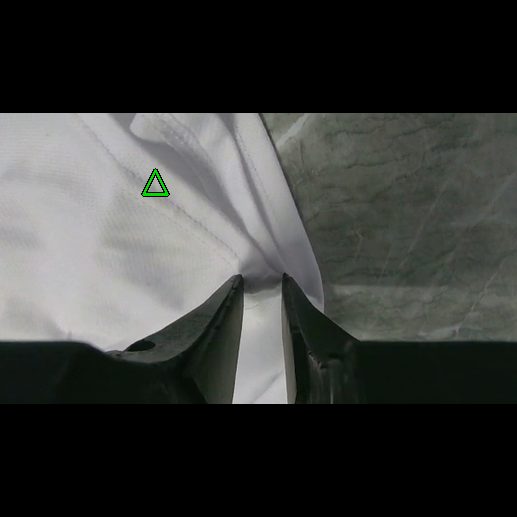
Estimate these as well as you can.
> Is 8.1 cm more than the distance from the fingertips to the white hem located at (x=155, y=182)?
Yes.
